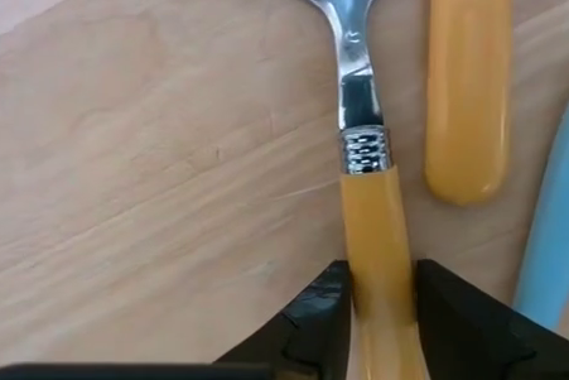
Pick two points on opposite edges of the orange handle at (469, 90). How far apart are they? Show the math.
Real size ≈ 1.6 cm
Edges: (427, 89), (508, 92)
Apparent size = √((508 - 427)² + (92 - 89)²) = 81 px
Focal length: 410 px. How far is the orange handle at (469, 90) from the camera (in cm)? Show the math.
Distance = focal length × real size / apparent size = 410 × 1.6 / 81 = 8.1 cm
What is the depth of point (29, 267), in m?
0.10
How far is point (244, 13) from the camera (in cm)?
8.5
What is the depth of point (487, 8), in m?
0.08
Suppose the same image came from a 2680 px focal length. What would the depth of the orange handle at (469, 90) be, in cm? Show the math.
Distance = focal length × real size / apparent size = 2680 × 1.6 / 81 = 52.9 cm
